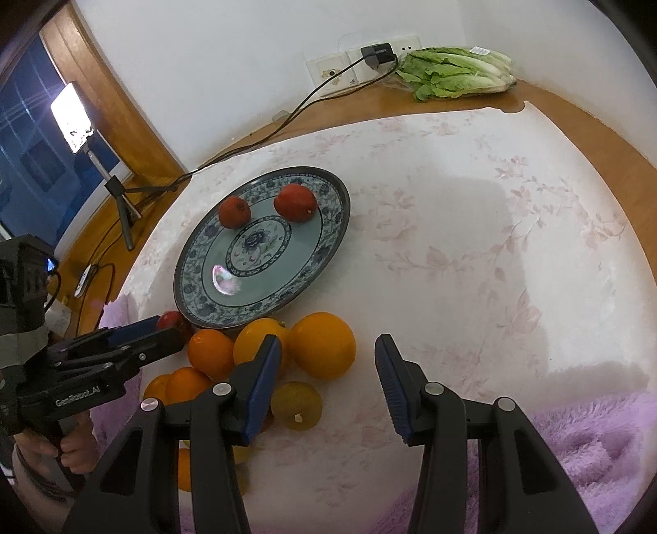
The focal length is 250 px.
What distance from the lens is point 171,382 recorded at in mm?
131

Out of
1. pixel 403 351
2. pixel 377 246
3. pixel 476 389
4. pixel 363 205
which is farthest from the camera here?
pixel 363 205

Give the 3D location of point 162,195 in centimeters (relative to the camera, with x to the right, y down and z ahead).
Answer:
(-38.1, -18.7, 46.6)

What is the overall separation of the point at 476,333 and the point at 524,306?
3.6 centimetres

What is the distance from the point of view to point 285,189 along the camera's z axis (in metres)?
0.196

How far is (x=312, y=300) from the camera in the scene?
0.555 ft

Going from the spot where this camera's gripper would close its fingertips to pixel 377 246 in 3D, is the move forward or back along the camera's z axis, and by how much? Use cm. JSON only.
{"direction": "forward", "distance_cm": 4.6}

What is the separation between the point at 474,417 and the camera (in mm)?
63

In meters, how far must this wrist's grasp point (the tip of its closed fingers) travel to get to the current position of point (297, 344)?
0.019

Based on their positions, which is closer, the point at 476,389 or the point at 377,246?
the point at 476,389

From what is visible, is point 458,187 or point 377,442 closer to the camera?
point 377,442

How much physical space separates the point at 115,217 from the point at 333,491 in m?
0.676

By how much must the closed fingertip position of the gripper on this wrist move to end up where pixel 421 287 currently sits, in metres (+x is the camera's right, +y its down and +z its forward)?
(0.055, -0.030, 0.018)

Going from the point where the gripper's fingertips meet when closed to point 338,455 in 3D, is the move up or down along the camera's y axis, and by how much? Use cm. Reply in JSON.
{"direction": "down", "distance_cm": 5.8}

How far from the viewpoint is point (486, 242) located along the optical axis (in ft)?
0.473

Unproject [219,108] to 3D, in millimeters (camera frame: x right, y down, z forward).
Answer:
(-221, -339, 392)

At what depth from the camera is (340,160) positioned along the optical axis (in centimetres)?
25.5

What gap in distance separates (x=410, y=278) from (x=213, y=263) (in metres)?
0.175

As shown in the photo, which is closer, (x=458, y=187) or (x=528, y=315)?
(x=528, y=315)

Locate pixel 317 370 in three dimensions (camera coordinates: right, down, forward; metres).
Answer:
(-0.006, 0.046, 0.119)

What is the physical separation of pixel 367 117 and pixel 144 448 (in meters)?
0.407

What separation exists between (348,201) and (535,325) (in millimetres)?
152

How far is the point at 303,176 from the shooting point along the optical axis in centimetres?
23.5

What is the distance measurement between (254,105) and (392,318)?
0.498 m

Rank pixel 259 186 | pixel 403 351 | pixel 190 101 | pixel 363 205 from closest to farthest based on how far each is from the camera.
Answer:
pixel 403 351 < pixel 363 205 < pixel 259 186 < pixel 190 101

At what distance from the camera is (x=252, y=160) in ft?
1.160

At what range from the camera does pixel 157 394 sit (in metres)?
0.134
